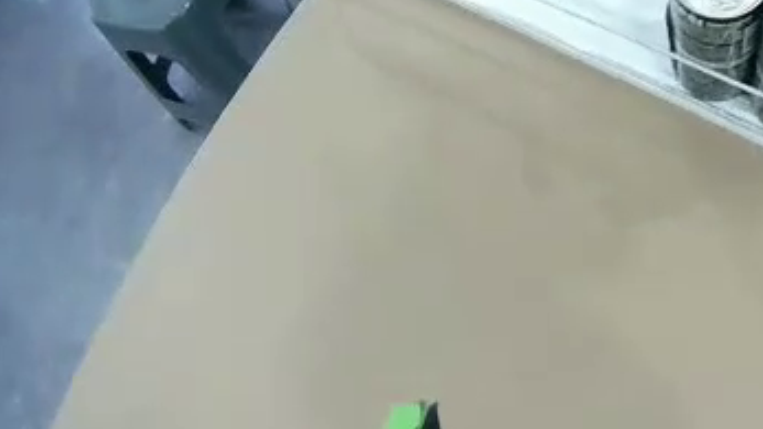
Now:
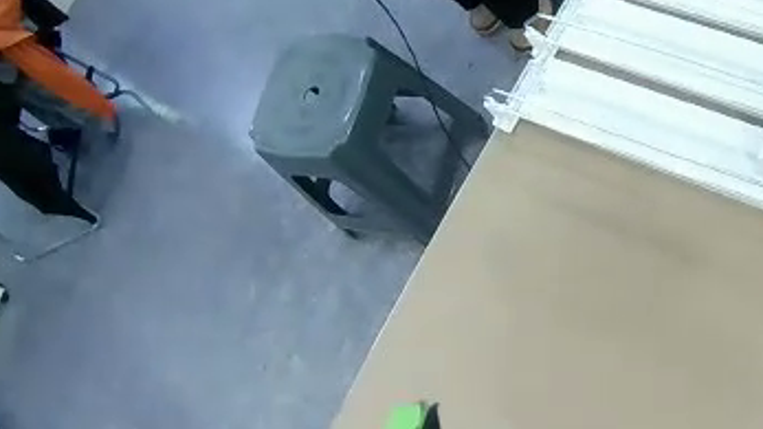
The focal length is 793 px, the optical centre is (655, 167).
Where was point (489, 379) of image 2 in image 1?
[283, 276]
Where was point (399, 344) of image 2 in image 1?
[182, 225]
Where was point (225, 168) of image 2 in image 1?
[66, 47]
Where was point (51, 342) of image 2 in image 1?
out of view
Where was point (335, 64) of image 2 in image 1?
out of view
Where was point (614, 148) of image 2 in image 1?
[467, 0]
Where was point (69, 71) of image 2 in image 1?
out of view
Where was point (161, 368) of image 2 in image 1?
out of view
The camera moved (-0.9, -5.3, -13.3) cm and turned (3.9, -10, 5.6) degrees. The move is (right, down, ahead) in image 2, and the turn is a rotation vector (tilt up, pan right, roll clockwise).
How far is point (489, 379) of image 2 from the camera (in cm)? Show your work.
Match in image 1: (283, 276)
Lens distortion: too large to triangulate
Depth: about 63.3 cm
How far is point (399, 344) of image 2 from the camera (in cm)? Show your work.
Match in image 1: (182, 225)
Lens distortion: too large to triangulate
Depth: about 66.3 cm
